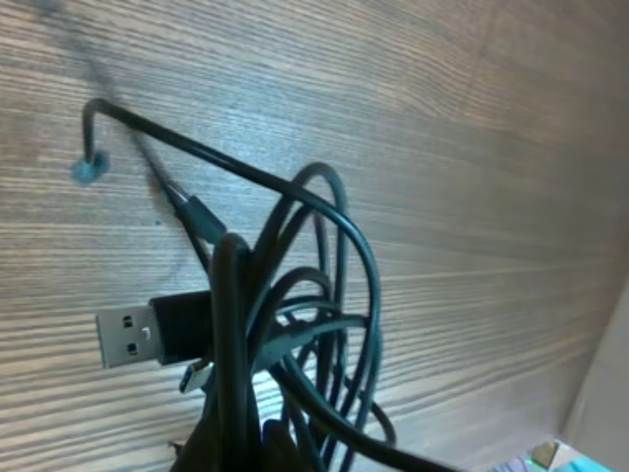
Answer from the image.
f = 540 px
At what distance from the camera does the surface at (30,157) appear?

It's about 21.5 centimetres away.

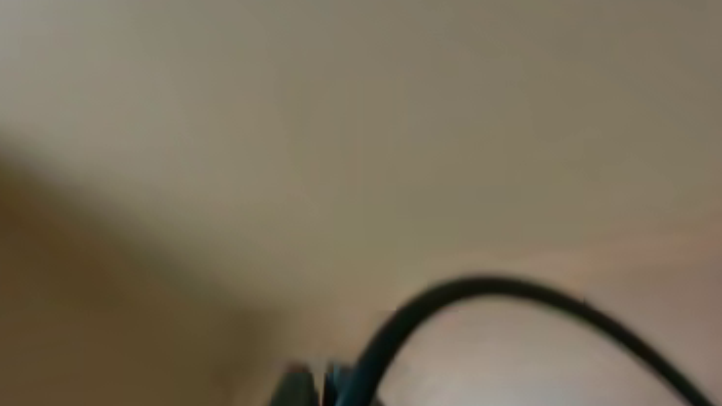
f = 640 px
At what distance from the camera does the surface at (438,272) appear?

It's about 91.0 centimetres away.

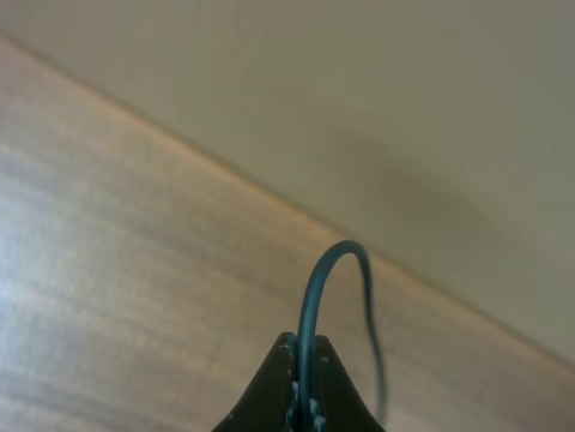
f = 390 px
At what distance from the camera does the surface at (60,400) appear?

It's about 27.7 centimetres away.

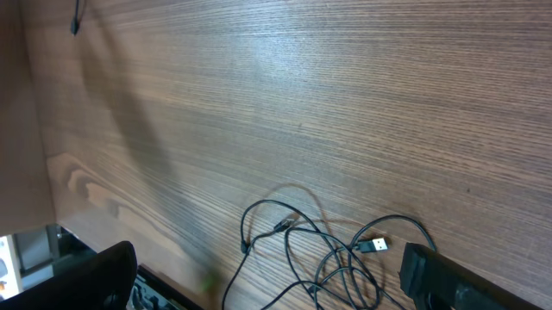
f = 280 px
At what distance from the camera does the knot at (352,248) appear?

It's about 30.9 centimetres away.

